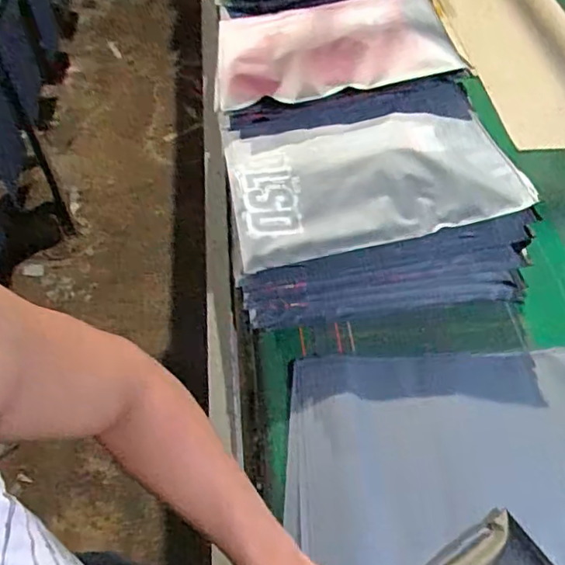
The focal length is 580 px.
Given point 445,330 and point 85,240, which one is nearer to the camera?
point 445,330

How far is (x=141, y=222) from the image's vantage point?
6.791ft

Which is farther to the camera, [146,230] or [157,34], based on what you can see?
[157,34]

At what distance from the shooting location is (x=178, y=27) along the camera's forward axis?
8.511ft

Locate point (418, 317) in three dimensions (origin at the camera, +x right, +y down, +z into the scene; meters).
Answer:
(0.173, 0.045, 0.736)

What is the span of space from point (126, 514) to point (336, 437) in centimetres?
102.3

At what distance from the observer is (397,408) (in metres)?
0.671

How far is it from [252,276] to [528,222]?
1.050 feet

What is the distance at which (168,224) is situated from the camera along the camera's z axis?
207.2 centimetres

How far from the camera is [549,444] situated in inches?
25.20

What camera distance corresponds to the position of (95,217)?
2.053 meters

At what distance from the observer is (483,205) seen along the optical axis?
66.0cm

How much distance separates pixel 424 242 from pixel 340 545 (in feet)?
1.140

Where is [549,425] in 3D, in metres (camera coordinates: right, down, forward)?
(0.301, 0.161, 0.651)

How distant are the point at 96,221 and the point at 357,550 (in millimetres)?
1678

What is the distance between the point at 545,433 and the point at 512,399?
0.049 metres

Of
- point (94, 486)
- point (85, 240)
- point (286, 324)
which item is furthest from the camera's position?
point (85, 240)

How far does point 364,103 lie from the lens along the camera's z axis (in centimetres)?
78.3

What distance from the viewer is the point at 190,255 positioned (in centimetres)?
202.8

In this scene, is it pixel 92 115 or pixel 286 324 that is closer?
pixel 286 324

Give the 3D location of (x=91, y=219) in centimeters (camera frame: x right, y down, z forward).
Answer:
(-67.5, -22.3, 204.0)

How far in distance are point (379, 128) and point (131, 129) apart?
1.808 metres

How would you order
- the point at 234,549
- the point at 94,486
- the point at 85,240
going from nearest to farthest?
the point at 234,549 → the point at 94,486 → the point at 85,240
